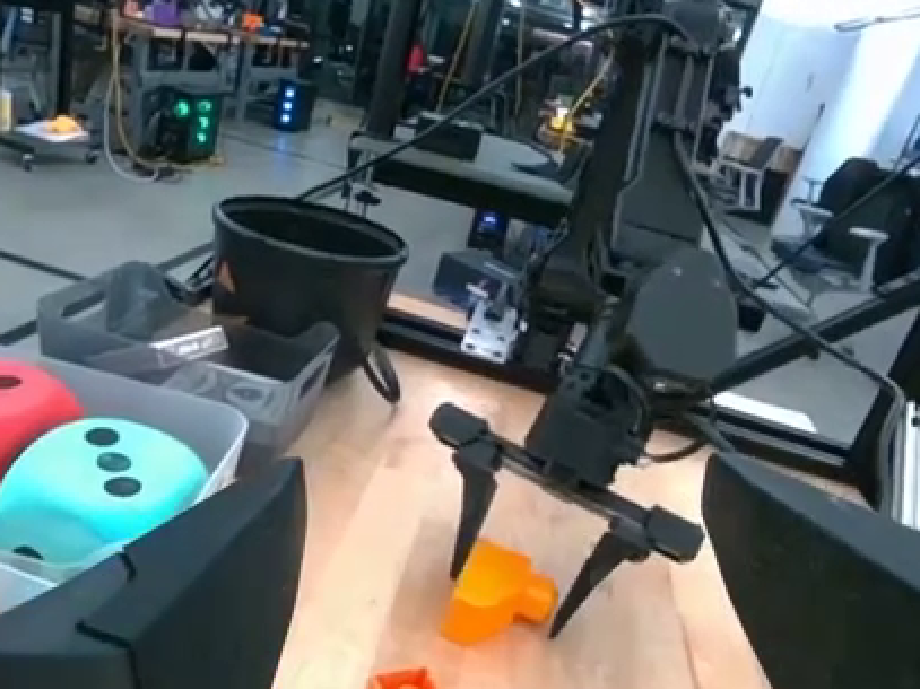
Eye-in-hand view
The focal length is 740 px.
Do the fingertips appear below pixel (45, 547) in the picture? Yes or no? no
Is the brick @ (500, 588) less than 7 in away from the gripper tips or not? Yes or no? no
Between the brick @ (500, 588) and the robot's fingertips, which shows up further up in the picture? the robot's fingertips
